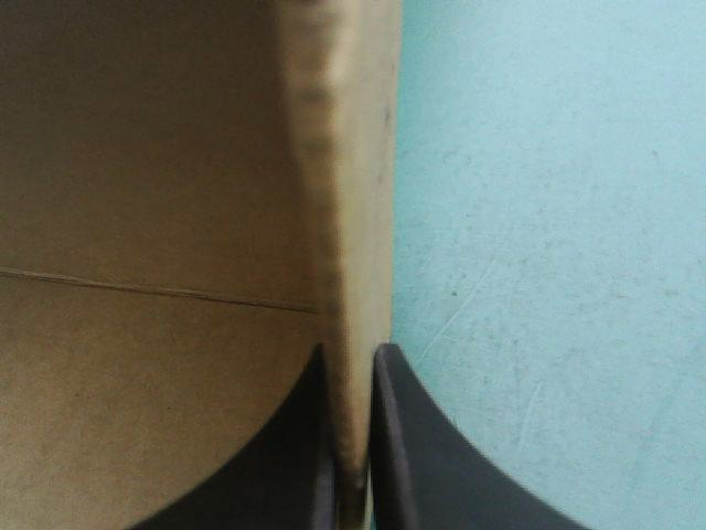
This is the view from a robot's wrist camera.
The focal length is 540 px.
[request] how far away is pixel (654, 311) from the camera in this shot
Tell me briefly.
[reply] The estimated depth of pixel (654, 311) from the camera is 22.6 cm.
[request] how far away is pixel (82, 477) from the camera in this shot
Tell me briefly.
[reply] The estimated depth of pixel (82, 477) from the camera is 19.3 cm.
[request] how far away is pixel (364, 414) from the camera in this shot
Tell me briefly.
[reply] The estimated depth of pixel (364, 414) from the camera is 9.4 cm.
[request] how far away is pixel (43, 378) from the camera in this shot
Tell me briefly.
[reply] The estimated depth of pixel (43, 378) from the camera is 21.1 cm.
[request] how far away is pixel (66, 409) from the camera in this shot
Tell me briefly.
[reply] The estimated depth of pixel (66, 409) from the camera is 20.4 cm.
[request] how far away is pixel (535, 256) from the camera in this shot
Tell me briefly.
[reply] The estimated depth of pixel (535, 256) from the camera is 24.2 cm.
